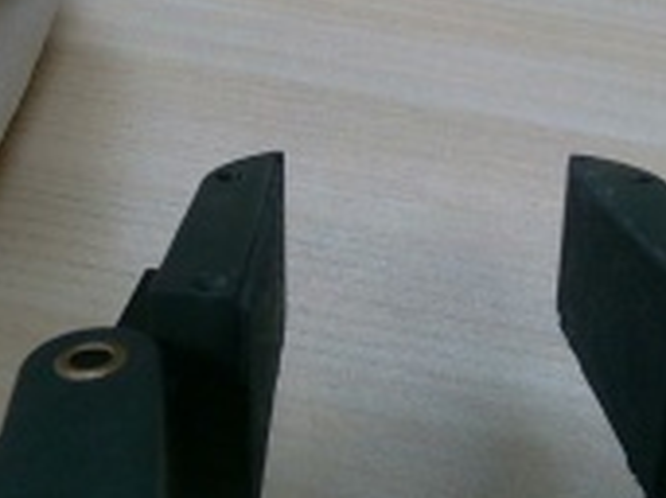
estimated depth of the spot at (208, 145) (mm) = 145
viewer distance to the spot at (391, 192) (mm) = 139
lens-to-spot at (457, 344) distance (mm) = 126
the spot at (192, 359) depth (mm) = 73
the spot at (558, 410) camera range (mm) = 120
